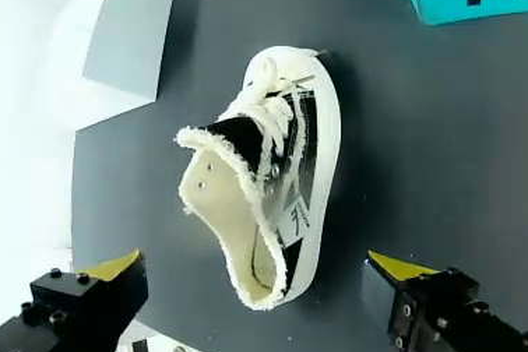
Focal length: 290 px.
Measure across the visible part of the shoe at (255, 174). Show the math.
True span ~ 12.9 cm
Opposite edges: (190, 162), (330, 188)
Span in the image = sqrt((330 - 190)**2 + (188 - 162)**2) = 142 px
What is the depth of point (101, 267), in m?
0.088
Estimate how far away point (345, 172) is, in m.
0.274
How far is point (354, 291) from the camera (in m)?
0.250
